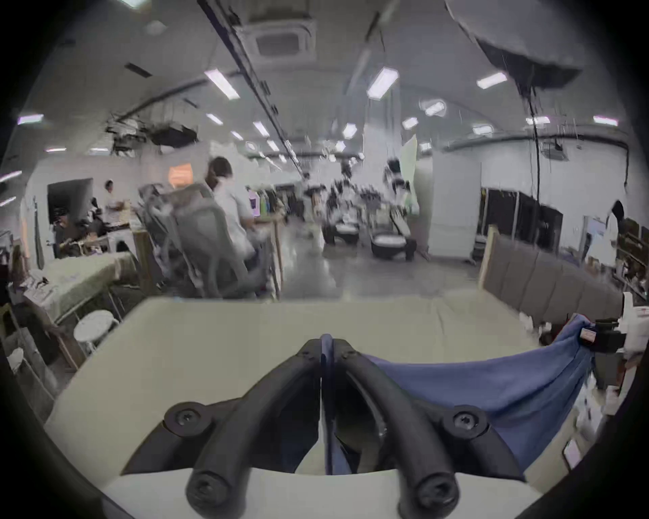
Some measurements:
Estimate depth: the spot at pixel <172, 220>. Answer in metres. 0.69 metres.
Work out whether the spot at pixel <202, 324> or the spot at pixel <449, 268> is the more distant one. The more distant is the spot at pixel <449, 268>.
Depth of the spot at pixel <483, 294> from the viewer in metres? The camera is 0.88 metres from the spot at pixel <483, 294>.
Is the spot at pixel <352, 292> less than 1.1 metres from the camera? No.
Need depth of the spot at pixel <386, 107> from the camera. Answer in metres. Somewhere near 4.51 metres.
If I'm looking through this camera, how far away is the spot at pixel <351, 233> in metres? Close to 3.55 metres.
